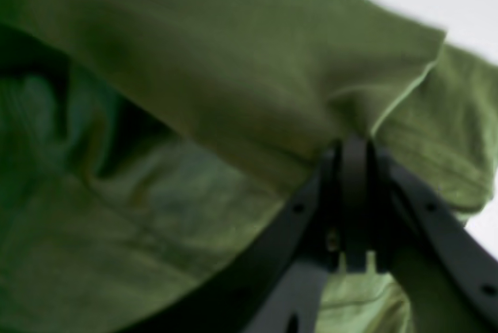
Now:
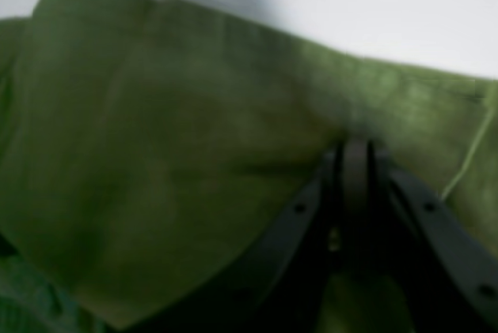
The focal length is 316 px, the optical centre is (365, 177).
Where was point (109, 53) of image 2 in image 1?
out of view
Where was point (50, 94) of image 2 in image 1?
out of view
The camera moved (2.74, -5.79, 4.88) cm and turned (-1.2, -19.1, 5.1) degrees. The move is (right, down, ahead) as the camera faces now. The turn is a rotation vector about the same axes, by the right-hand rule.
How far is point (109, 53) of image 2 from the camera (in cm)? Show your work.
Same point in image 1: out of view, so can't triangulate
Depth ≈ 11.7 cm
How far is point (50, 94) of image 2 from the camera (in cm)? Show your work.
Same point in image 1: out of view, so can't triangulate
Depth ≈ 11.4 cm
